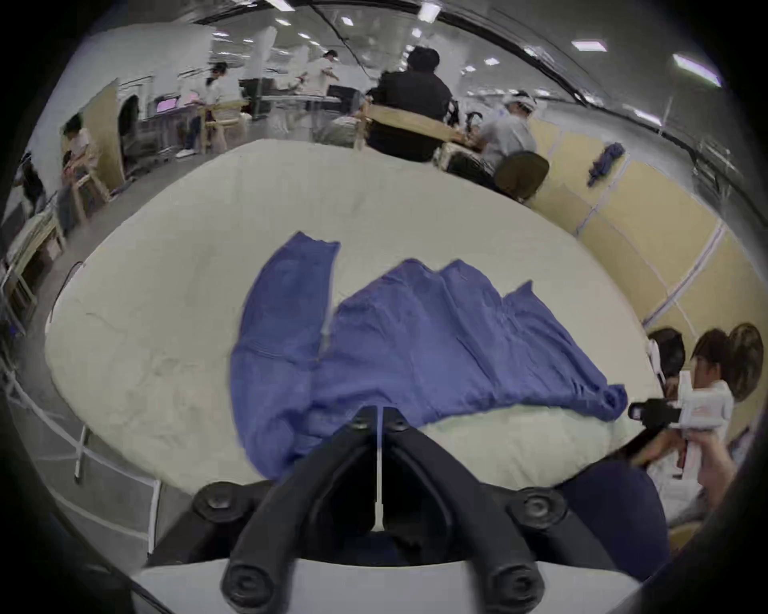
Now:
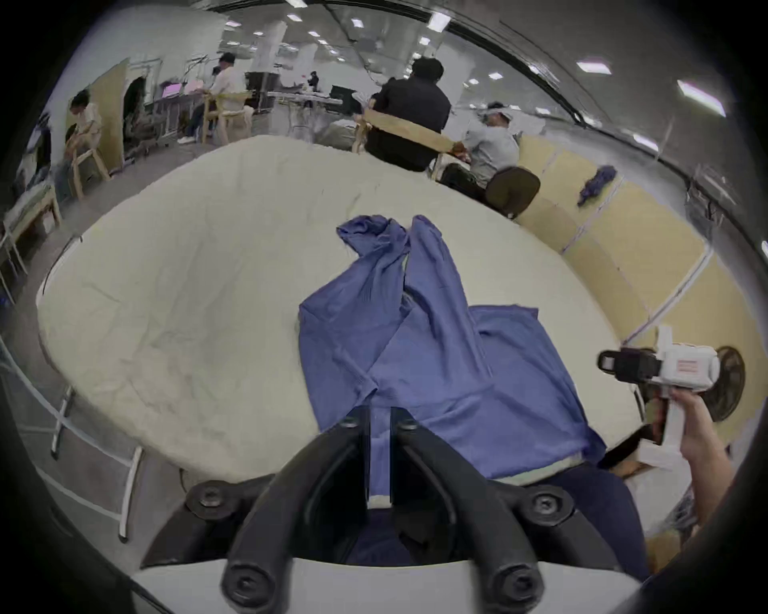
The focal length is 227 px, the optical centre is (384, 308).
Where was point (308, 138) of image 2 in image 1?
[308, 138]
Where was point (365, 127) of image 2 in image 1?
[366, 122]
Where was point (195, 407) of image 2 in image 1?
[205, 435]
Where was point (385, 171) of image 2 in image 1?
[388, 165]
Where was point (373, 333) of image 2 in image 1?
[387, 343]
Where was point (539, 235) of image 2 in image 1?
[552, 218]
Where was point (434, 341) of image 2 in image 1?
[454, 346]
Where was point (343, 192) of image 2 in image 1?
[346, 191]
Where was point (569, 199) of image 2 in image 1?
[579, 179]
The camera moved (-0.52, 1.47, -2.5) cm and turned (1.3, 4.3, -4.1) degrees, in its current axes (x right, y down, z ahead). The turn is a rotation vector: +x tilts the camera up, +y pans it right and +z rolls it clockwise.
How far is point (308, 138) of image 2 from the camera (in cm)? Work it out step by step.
In image 1: (308, 138)
Lens distortion: too large to triangulate
Depth ≈ 144.8 cm
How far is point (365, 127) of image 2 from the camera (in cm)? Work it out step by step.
In image 1: (366, 122)
Lens distortion: too large to triangulate
Depth ≈ 99.5 cm
